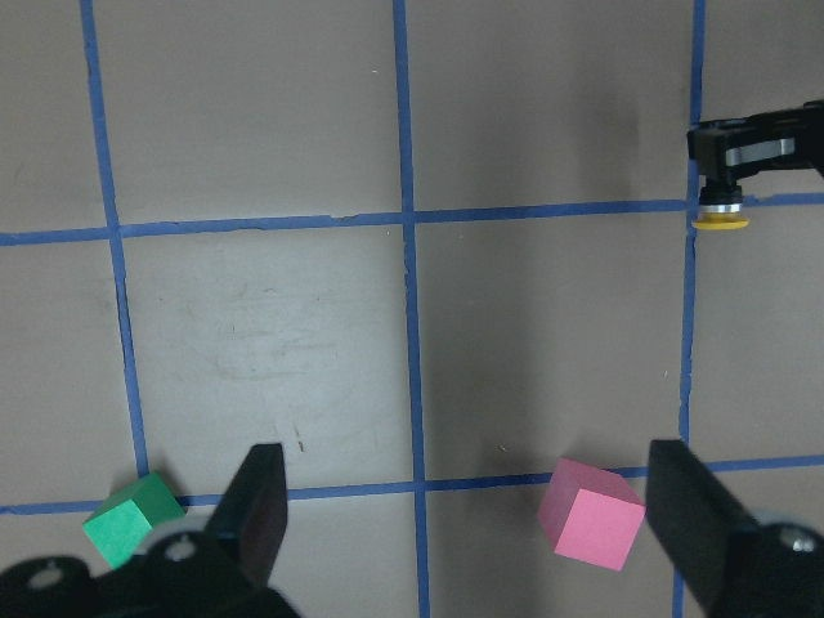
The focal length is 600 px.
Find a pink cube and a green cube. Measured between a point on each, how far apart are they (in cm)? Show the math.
Pink cube: pixel (590, 515), depth ~ 49.3 cm
Green cube: pixel (142, 505), depth ~ 49.7 cm
Offset across the image ~ 36.9 cm
Depth offset = 49.7 - 49.3 = 0.4 cm
Distance = sqrt(offset across the image**2 + depth offset**2) = sqrt(36.9**2 + 0.4**2) = 36.9 cm
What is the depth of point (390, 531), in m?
0.55
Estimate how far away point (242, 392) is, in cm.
51.9
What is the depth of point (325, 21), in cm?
46.9
